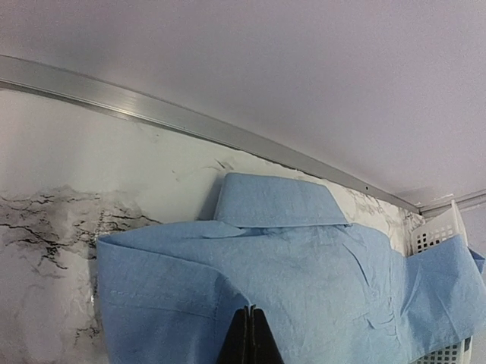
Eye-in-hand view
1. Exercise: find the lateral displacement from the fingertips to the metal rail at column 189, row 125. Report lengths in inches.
Maybe 2 inches to the left.
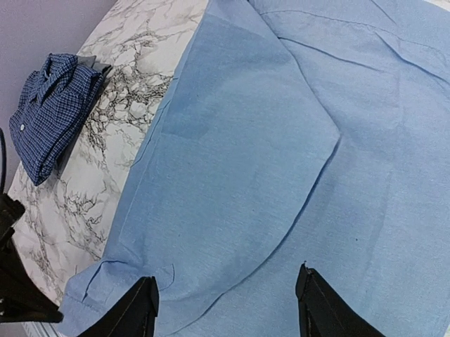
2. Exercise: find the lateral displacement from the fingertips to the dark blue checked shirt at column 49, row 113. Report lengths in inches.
Maybe 12 inches to the left.
